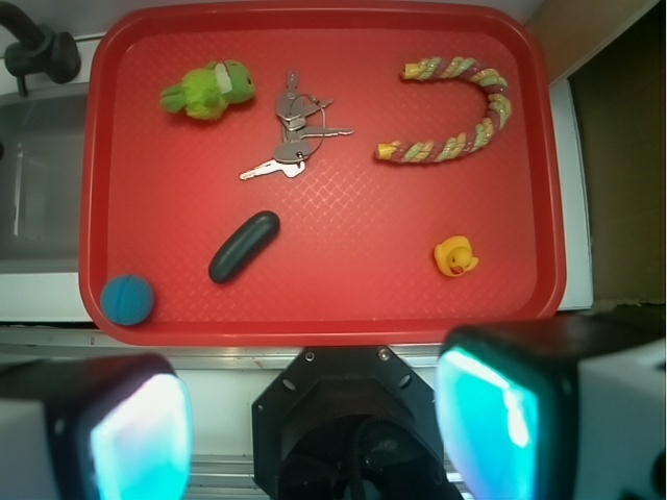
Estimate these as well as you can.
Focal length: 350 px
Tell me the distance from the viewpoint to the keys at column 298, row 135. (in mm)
301
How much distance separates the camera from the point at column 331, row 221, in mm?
299
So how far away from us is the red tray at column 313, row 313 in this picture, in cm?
29.3
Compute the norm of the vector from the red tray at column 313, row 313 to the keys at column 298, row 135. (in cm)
15.5
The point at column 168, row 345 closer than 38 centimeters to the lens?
Yes.
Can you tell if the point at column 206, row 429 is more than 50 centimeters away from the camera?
No.
